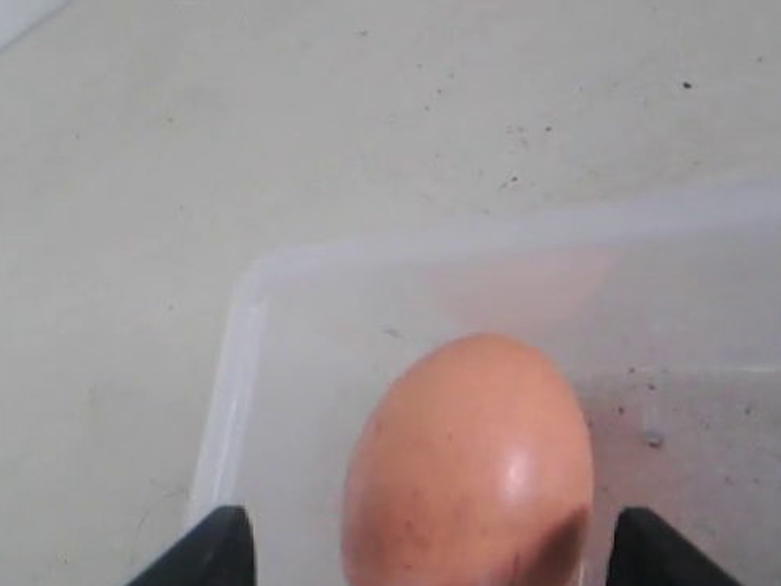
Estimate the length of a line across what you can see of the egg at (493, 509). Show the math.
Physical size ~ 4.2 cm
Edge pixels: (345, 481), (587, 527)
Size in pixels = sqrt((587 - 345)**2 + (527 - 481)**2) = 246 px
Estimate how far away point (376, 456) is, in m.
0.131
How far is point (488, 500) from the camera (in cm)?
11.9
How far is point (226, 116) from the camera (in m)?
0.268
